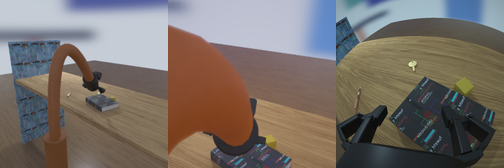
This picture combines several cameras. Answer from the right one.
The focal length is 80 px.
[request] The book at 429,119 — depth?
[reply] 13.3cm
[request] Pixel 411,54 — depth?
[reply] 29.6cm
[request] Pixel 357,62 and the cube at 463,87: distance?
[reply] 51.0cm
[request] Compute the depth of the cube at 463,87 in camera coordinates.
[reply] 15.1cm
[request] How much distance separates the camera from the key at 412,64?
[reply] 25.4cm
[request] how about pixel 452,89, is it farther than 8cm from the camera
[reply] Yes
